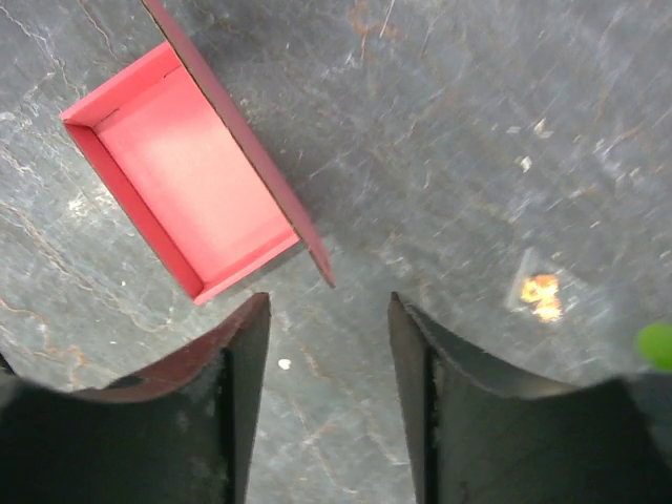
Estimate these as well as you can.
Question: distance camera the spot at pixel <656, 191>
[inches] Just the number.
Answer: 10.7

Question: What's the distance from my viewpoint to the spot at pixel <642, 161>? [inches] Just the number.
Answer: 10.6

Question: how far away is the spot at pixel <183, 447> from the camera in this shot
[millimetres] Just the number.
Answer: 62

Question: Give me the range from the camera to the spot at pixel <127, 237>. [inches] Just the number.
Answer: 10.0

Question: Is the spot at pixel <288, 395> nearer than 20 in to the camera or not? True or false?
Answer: True.

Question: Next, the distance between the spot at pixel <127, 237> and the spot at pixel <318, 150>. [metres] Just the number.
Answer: 0.131

